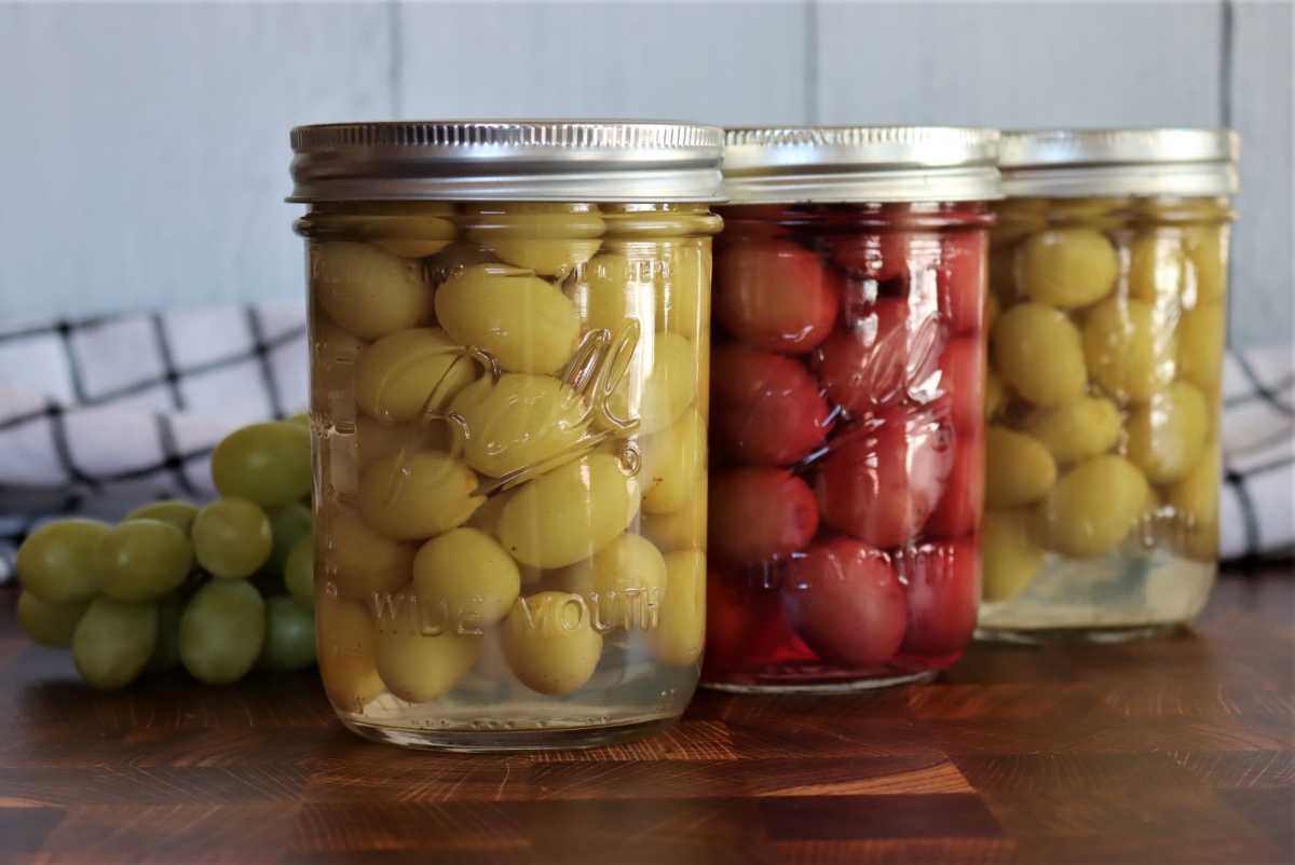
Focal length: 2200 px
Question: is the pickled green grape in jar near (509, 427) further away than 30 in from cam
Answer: No

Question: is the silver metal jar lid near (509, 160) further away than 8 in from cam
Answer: Yes

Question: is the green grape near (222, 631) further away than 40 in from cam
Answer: No

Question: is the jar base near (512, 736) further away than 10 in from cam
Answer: Yes

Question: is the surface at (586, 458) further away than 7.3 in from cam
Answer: Yes

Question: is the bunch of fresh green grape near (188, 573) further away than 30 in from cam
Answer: No

